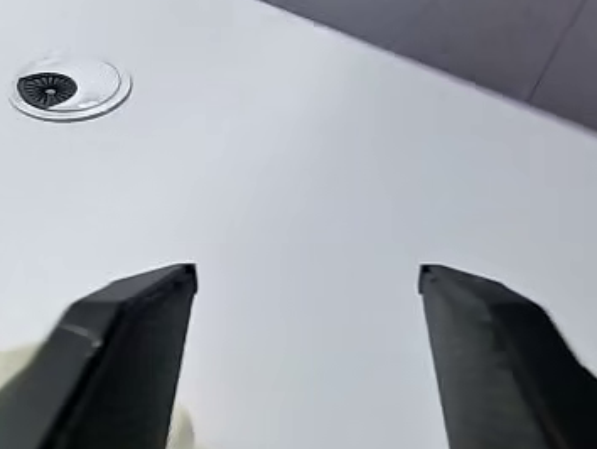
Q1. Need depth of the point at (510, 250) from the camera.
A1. I'd say 0.215 m.

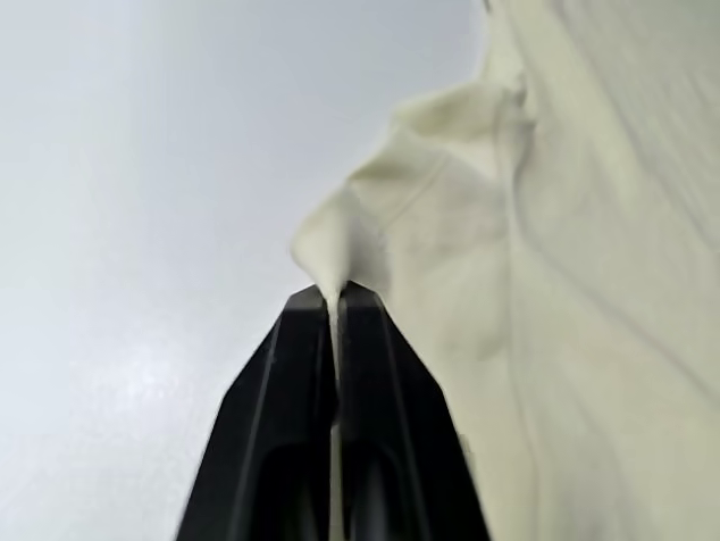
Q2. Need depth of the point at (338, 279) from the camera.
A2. I'd say 0.091 m.

